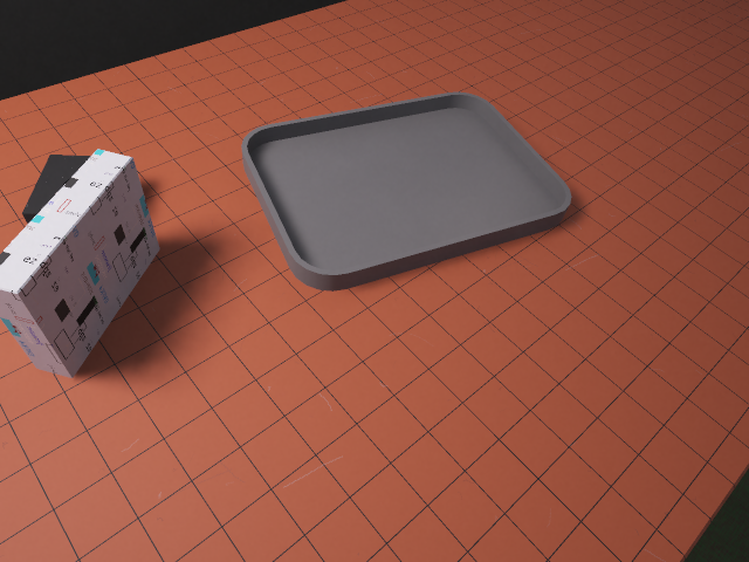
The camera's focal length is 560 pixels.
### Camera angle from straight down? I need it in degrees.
39

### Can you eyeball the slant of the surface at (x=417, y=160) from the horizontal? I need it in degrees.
0

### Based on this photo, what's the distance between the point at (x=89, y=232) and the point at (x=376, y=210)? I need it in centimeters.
21.8

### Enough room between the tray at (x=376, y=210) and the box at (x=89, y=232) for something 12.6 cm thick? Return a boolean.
false

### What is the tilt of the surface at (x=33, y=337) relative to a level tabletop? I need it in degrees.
90

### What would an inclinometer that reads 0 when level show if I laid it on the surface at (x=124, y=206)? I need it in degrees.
90

